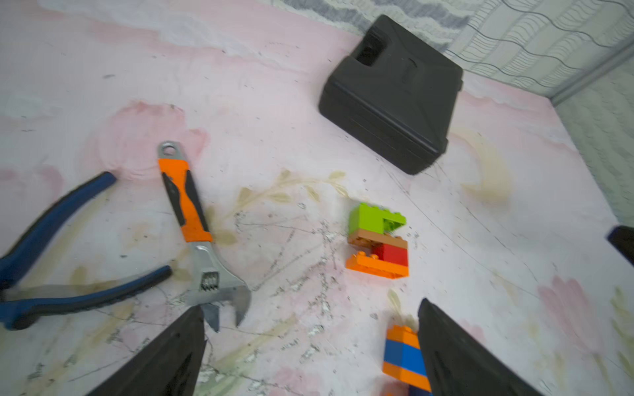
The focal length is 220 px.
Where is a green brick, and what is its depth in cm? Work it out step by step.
Position in the image: (373, 219)
Edge pixels: (377, 206), (377, 232)
Size in pixels = 232 - 206 = 26 px
Physical size ≈ 2.9 cm
Distance from the camera = focal length · physical size / size in pixels = 220 · 2.9 / 26 = 24.5 cm
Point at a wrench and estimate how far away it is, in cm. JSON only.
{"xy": [216, 286], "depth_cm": 21.0}
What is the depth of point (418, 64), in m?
0.365
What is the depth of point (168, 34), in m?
0.332
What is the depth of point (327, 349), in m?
0.224
